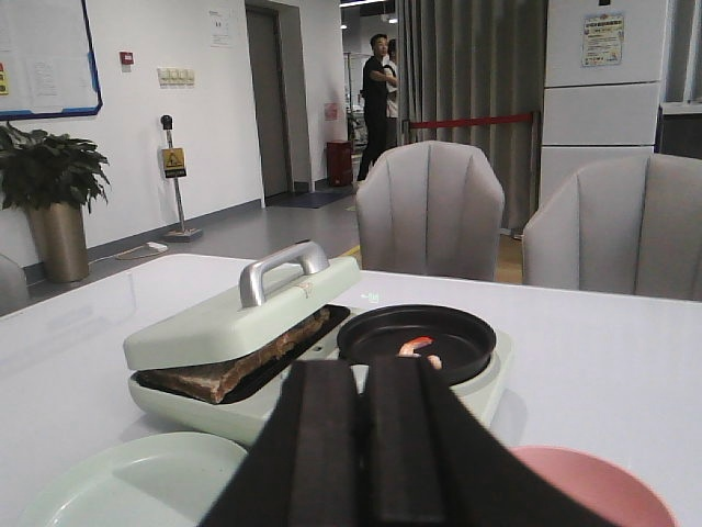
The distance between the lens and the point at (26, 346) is 31.1 inches.
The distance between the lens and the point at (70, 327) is 33.4 inches.
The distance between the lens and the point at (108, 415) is 23.6 inches.
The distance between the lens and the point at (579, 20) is 112.6 inches.
